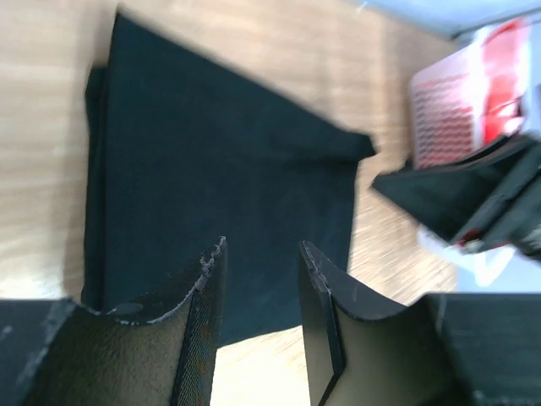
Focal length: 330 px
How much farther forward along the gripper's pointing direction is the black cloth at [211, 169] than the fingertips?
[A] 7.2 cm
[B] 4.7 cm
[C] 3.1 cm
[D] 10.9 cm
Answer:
[D] 10.9 cm
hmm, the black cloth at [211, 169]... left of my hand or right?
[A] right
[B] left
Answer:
[B] left
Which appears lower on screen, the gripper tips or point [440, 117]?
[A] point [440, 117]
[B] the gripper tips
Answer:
[B] the gripper tips
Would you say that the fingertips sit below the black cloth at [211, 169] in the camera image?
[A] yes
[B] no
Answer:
[A] yes
